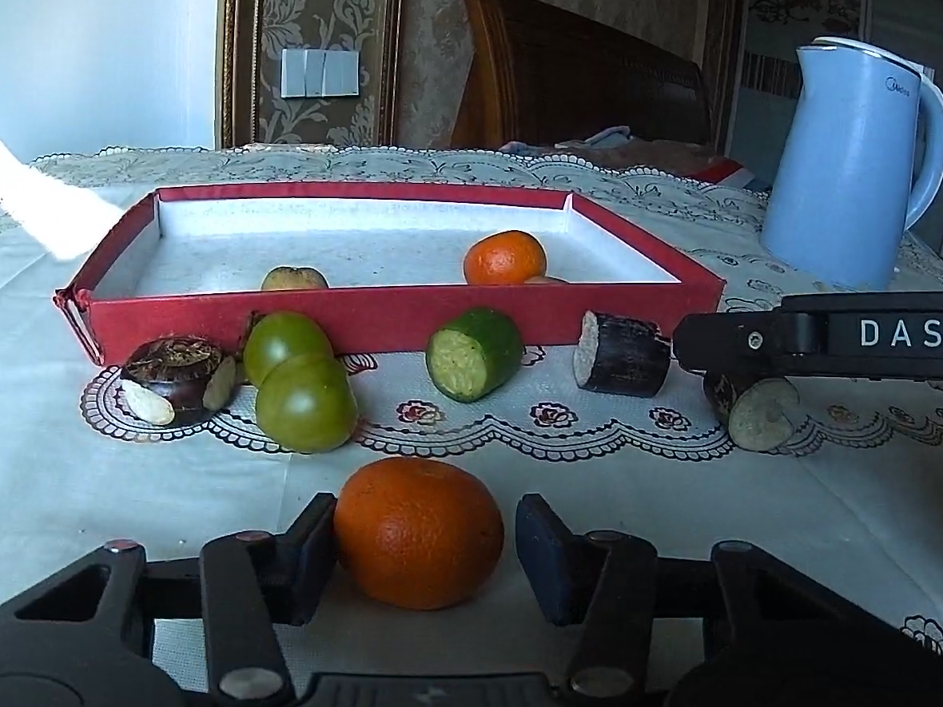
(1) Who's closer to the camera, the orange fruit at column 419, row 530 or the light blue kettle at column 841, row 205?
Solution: the orange fruit
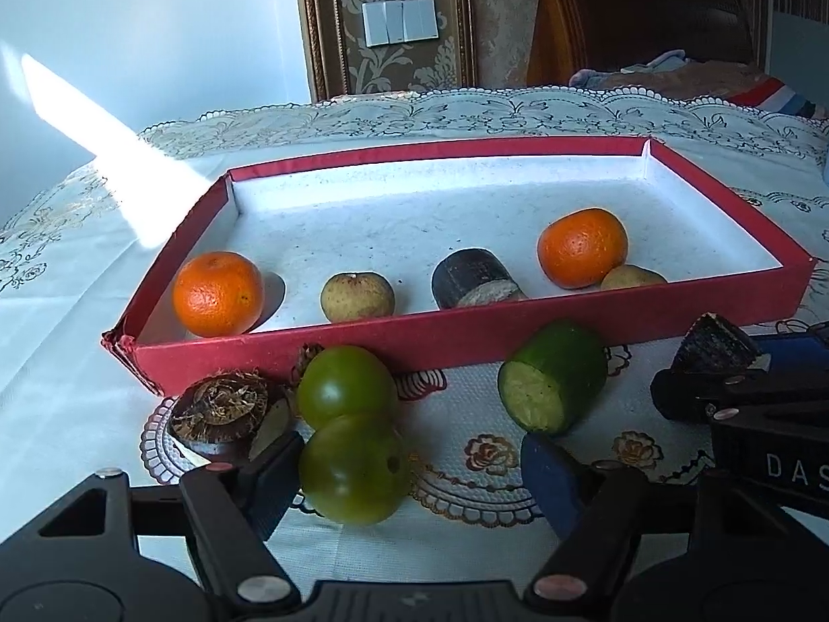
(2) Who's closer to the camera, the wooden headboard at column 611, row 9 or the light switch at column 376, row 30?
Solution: the light switch
